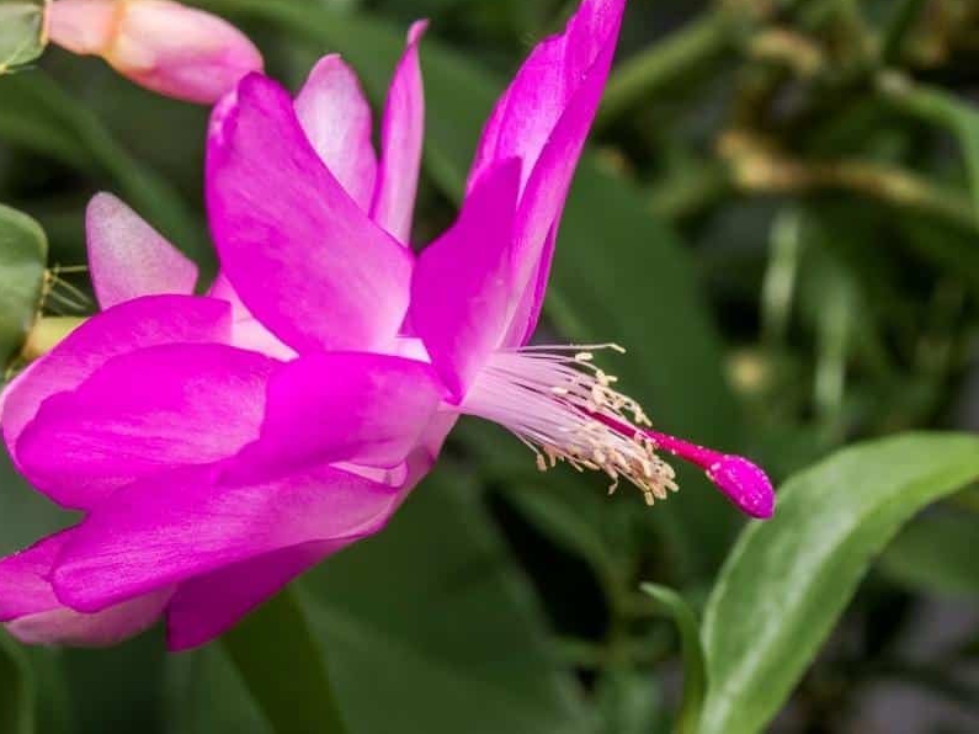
<question>Where along the depth axis is the pink flower at pixel (313, 357), counting from the camera?
A) 18.2 cm
B) 37.4 cm</question>
<answer>A) 18.2 cm</answer>
<question>Does the gap between the lens and the spot at (160, 314) exceed 10 cm?
A) No
B) Yes</question>
<answer>B) Yes</answer>
<question>need distance the small pink bud at pixel (154, 43) to the pink flower at pixel (313, 357)
A) 1.1 cm
B) 10.6 cm
C) 5.0 cm
D) 2.3 cm</question>
<answer>C) 5.0 cm</answer>
<question>From the camera's point of view, which is nearer: the magenta petal at pixel (551, 134) or the small pink bud at pixel (154, 43)?
A) the magenta petal
B) the small pink bud</question>
<answer>A) the magenta petal</answer>
<question>Of the spot at (355, 291) and the spot at (175, 57), which one is farther from the camera?
A) the spot at (355, 291)
B) the spot at (175, 57)</question>
<answer>B) the spot at (175, 57)</answer>
